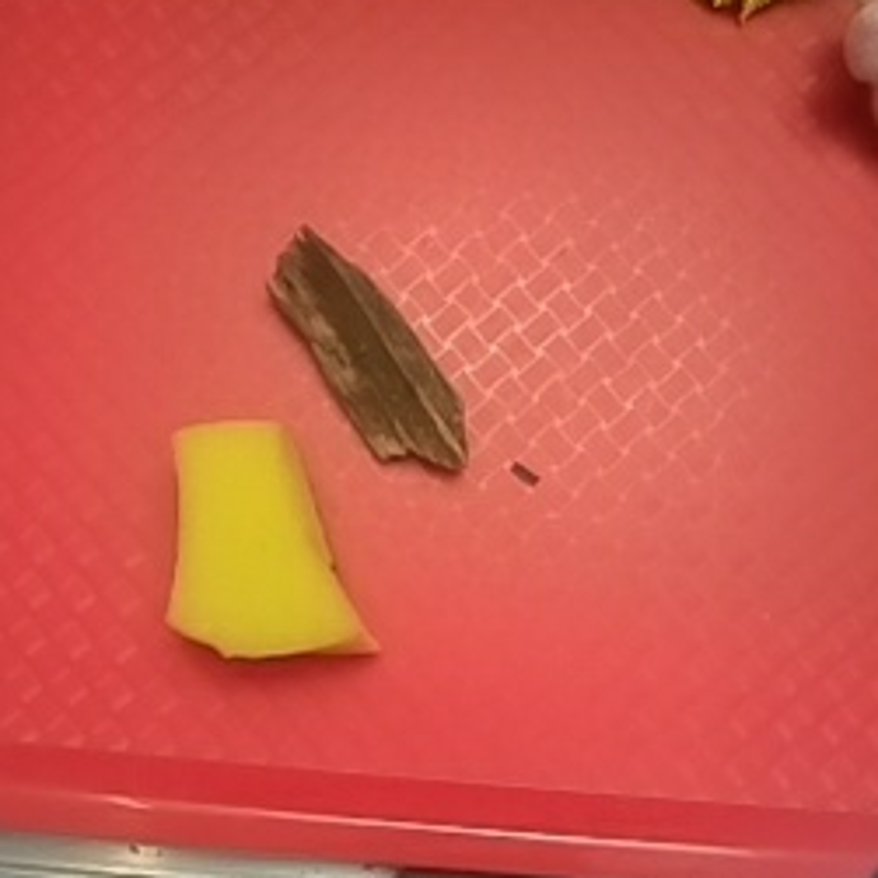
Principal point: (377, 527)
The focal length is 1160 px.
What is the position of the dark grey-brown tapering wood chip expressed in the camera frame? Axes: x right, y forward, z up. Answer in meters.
(-0.002, 0.274, 0.043)
